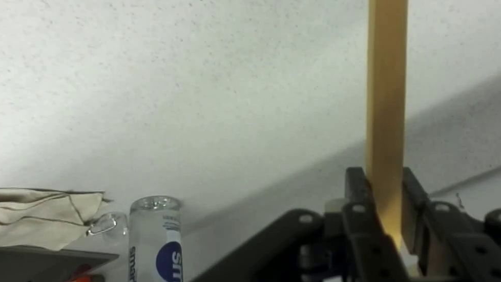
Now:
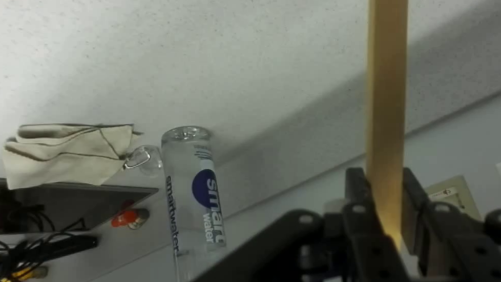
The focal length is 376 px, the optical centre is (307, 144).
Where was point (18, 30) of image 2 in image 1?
[8, 104]
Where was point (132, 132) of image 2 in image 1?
[102, 199]
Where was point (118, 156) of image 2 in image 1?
[83, 221]
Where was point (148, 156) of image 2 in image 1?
[114, 223]
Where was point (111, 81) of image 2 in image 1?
[90, 152]
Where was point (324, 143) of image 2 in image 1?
hidden
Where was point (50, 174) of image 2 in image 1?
[8, 237]
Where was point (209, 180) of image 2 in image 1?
[175, 253]
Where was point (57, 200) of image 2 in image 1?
[7, 263]
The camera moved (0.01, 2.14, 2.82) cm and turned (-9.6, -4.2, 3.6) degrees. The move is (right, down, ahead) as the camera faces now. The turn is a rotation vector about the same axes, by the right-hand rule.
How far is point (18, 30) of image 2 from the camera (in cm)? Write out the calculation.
Same point in image 1: (8, 104)
Lens distortion: small
With the camera's turn undone = (8, 104) rotated by (9.6, 4.2, -3.6) degrees = (40, 60)
Shift in y = 60 − 30 = 30 px
Pixels from centre = 60 − 144 = -84 px
Depth = (focal length × move down − pixels from centre × move ahead) ÷ shift = (376 × 2.14 − (-84) × 2.82) ÷ 30 = (804.64 − (-236.88)) ÷ 30 = 1041.52 ÷ 30 = 34.7 cm
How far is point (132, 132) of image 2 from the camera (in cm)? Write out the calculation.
Same point in image 1: (102, 199)
Lens distortion: small
With the camera's turn undone = (102, 199) rotated by (9.6, 4.2, -3.6) degrees = (140, 146)
Shift in y = 146 − 132 = 14 px
Pixels from centre = 146 − 144 = 2 px
Depth = (focal length × move down − pixels from centre × move ahead) ÷ shift = (376 × 2.14 − 2 × 2.82) ÷ 14 = (804.64 − 5.64) ÷ 14 = 799 ÷ 14 = 57.1 cm
